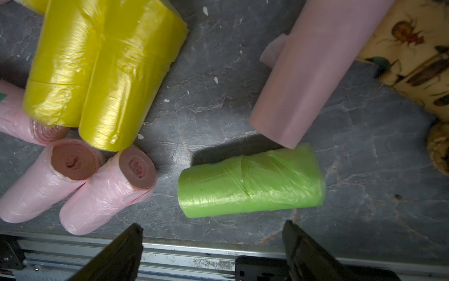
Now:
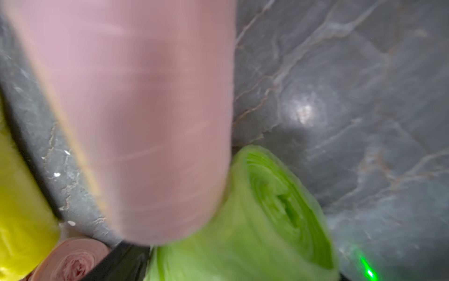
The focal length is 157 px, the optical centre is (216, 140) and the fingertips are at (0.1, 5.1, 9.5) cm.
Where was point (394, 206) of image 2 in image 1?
[334, 195]
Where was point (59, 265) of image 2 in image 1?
[129, 158]
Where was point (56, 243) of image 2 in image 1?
[132, 143]
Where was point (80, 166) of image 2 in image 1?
[189, 104]
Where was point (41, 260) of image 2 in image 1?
[121, 149]
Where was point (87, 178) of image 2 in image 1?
[185, 112]
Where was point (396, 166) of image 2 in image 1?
[342, 174]
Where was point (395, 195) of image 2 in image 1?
[336, 189]
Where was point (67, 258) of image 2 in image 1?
[133, 157]
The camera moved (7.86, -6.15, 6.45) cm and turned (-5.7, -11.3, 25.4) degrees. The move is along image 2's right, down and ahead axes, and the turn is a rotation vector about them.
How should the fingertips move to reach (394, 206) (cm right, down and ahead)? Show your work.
In image 1: (334, 195)
Lens distortion: small
Corrected for the turn = (334, 195) rotated by (5.7, 11.3, -25.4) degrees = (401, 114)
Shift in y = 114 - 206 = -92 px
Pixels from centre = 114 - 140 = -26 px
Depth = (focal length * move down - pixels from centre * move ahead) / shift = (157 * (-6.15) - (-26) * 6.45) / (-92) = (-965.55 - (-167.7)) / (-92) = -797.85 / (-92) = 8.7 cm
Right of the camera: about 9.9 cm
Down from the camera: about 3.4 cm
Offset = (right, down, depth) - fingertips = (9.9, 3.4, 8.7) - (0.1, 5.1, 9.5) = (9.8, -1.7, -0.8) cm
Is that point where the fingertips would close? no
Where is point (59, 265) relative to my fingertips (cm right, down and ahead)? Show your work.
In image 1: (129, 158)
Lens distortion: small
Corrected for the turn = (129, 158) rotated by (5.7, 11.3, -25.4) degrees = (177, 168)
Shift in x = 177 - 59 = 118 px
Pixels from centre = 177 - 216 = -39 px
Depth = (focal length * move right - pixels from centre * move ahead) / shift = (157 * 7.86 - (-39) * 6.45) / 118 = (1234.02 - (-251.55)) / 118 = 1485.57 / 118 = 12.6 cm
Right of the camera: about -12.6 cm
Down from the camera: about 9.4 cm
Offset = (right, down, depth) - fingertips = (-12.6, 9.4, 12.6) - (0.1, 5.1, 9.5) = (-12.7, 4.3, 3.1) cm
Is that point where the fingertips would close? no
